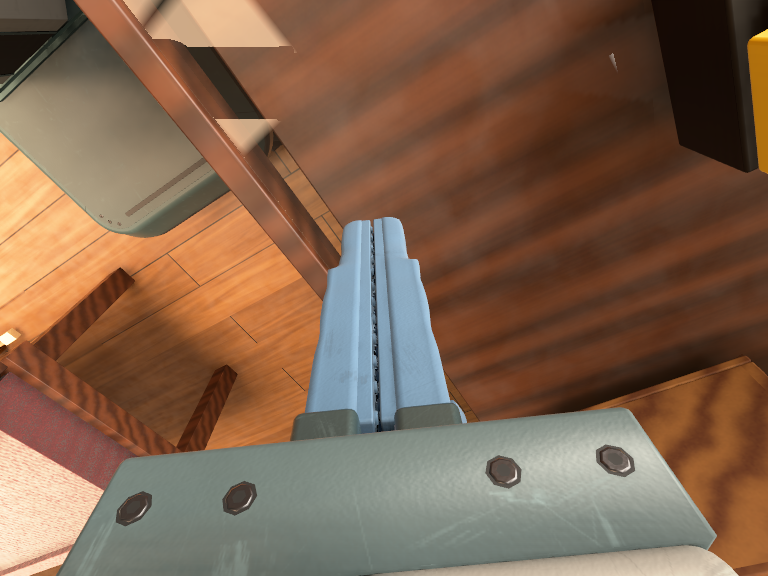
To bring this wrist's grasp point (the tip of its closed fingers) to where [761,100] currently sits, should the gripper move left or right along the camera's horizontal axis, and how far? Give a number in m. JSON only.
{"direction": "right", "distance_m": 0.131}

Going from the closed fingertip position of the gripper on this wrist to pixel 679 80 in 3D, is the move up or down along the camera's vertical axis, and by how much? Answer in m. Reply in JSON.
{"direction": "up", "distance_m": 0.096}

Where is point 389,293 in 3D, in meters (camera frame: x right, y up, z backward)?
(0.002, -0.002, -0.113)

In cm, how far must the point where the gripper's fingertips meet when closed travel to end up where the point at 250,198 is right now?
15.0

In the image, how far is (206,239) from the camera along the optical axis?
1.20 m

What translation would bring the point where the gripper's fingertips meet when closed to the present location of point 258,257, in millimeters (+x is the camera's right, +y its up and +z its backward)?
(-381, 73, -1067)

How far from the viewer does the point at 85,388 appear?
3.262ft

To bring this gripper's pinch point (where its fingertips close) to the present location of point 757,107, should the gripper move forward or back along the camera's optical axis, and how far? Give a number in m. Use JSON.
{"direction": "back", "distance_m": 0.029}

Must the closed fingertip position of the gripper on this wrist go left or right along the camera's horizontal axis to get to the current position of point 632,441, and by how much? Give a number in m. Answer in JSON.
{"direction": "right", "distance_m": 0.039}

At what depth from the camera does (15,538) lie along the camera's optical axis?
109.8 cm

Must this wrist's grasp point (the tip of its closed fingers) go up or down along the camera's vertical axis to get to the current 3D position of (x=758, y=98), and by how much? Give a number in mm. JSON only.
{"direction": "up", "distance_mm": 43}

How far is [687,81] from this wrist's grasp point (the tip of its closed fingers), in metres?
0.20

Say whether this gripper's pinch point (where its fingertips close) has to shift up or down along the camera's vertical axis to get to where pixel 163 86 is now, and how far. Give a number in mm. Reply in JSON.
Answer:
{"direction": "up", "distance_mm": 100}

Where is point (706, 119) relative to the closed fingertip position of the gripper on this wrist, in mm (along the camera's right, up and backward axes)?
(180, 71, -53)

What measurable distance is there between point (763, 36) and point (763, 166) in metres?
0.05

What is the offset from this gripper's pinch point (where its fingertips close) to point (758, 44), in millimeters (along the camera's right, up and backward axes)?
(121, 55, 41)

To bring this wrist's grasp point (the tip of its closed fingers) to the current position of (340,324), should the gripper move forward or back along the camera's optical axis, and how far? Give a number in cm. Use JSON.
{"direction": "back", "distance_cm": 6.3}

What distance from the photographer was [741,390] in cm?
33.7
